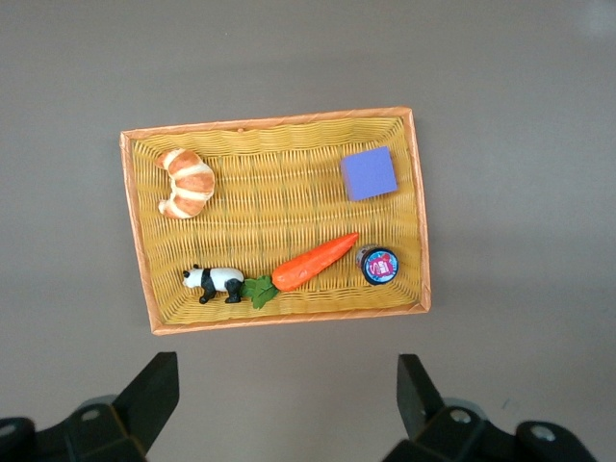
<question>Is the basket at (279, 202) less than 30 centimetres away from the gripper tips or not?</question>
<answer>No.</answer>
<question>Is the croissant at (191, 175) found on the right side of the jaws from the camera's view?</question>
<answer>No.</answer>
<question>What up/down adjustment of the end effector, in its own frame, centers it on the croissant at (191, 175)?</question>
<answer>Up by 11.3 centimetres.</answer>
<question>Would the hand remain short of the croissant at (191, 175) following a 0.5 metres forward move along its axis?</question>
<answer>No.</answer>
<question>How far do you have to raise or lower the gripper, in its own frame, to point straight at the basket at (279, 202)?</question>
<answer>Up by 7.6 centimetres.</answer>
